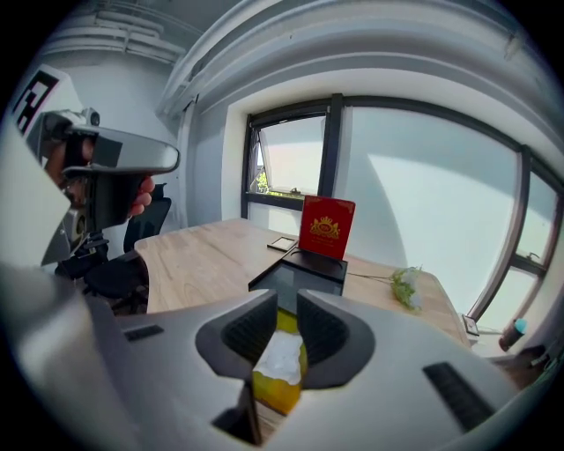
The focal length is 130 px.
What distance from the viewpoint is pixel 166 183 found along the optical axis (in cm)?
102.1

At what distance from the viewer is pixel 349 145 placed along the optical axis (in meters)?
0.86

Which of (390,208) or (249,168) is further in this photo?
(249,168)

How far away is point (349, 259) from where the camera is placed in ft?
1.90

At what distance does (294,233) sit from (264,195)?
0.49 meters

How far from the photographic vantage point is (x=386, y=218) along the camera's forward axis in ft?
2.75

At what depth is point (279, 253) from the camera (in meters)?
0.60

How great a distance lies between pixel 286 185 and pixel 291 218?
391 millimetres

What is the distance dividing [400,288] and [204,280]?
0.63 meters

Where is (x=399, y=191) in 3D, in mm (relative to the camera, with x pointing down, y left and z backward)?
(-231, -807, -747)

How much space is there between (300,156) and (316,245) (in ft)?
3.47

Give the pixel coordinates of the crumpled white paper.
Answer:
[282, 356]

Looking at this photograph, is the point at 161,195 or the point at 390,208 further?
the point at 161,195

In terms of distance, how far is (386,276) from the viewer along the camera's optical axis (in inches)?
17.42

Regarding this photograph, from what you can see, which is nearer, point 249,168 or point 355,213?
point 355,213

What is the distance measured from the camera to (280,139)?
1.27 meters

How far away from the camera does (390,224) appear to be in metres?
0.82

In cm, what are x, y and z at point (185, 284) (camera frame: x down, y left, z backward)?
(18.5, 30.7, -33.7)
